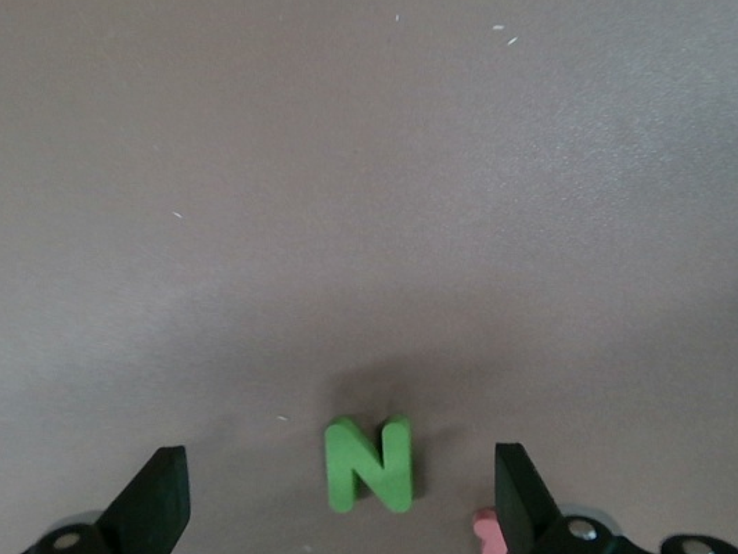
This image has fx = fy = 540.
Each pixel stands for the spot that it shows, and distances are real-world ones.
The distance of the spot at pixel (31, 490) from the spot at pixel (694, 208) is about 27.4 cm.
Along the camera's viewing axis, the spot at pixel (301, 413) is 20.2 cm out.
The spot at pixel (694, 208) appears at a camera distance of 17.8 cm.
